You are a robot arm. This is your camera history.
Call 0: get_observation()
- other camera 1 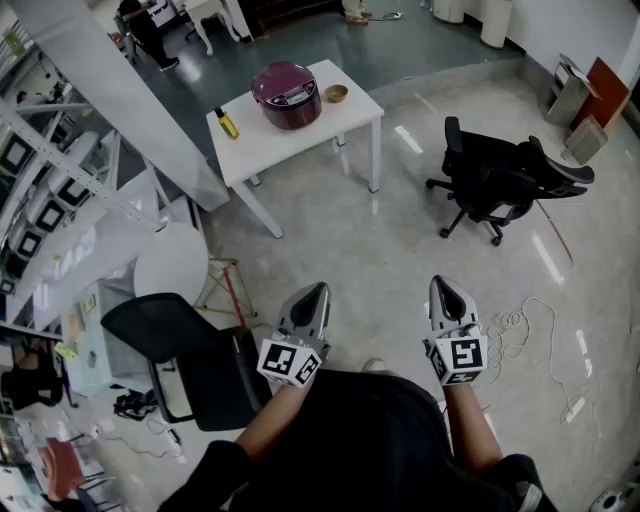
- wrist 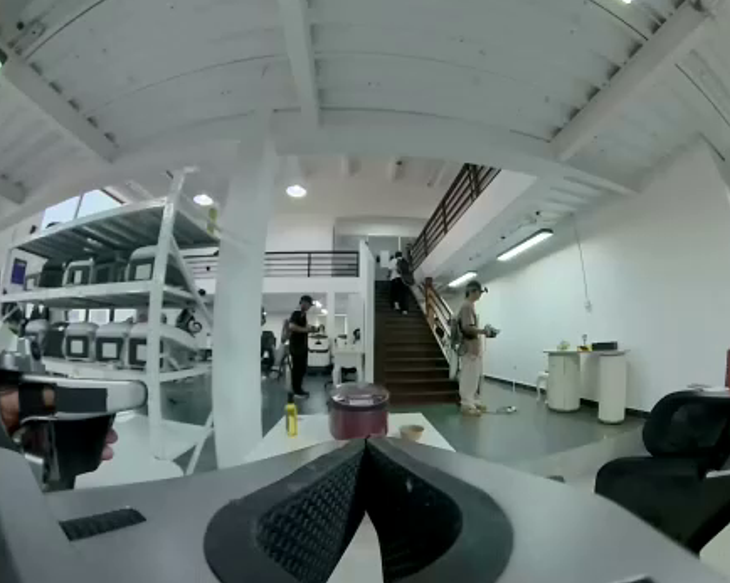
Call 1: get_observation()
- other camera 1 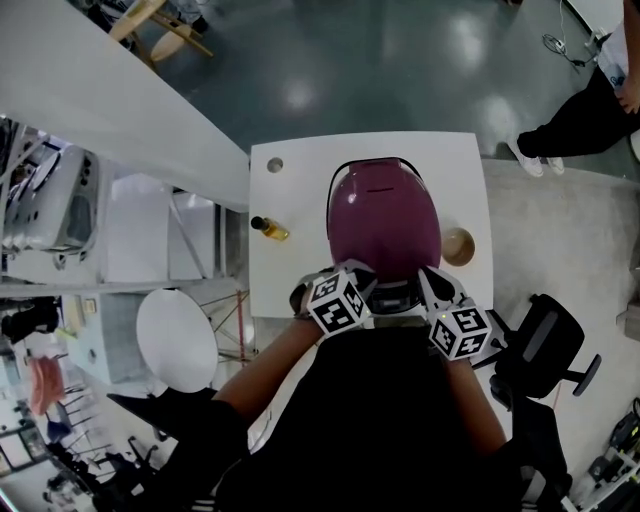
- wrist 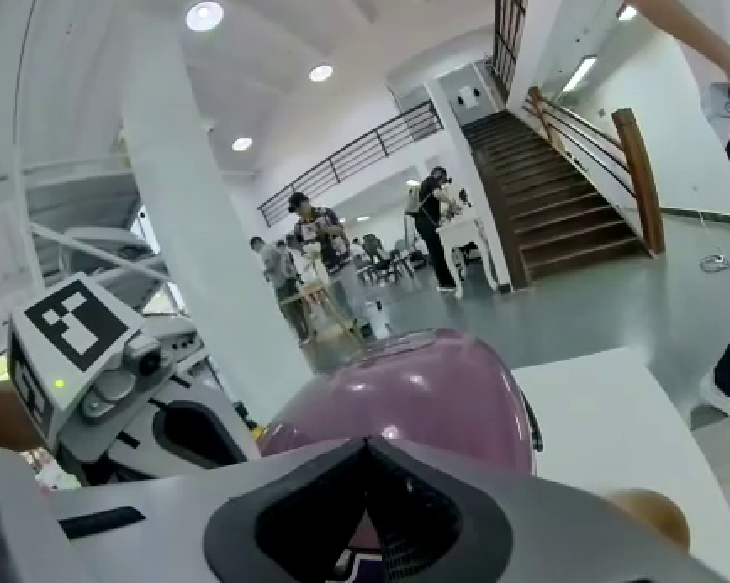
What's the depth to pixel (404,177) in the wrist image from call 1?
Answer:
19.9 ft.
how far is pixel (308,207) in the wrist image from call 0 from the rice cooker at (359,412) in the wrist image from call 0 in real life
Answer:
26.6 ft.
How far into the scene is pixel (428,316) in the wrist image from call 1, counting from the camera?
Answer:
8.5 ft.
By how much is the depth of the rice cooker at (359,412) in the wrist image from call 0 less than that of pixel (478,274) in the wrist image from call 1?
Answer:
7.4 ft.
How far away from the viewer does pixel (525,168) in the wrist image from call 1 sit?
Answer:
10.3 ft.
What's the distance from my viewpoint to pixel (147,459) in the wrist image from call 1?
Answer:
0.3 ft.
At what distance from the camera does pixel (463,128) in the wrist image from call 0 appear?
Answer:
5.9 ft.
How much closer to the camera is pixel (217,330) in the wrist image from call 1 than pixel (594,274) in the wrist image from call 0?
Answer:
5.7 ft.
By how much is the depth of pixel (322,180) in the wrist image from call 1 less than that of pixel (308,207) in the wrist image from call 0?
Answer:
4.3 ft.
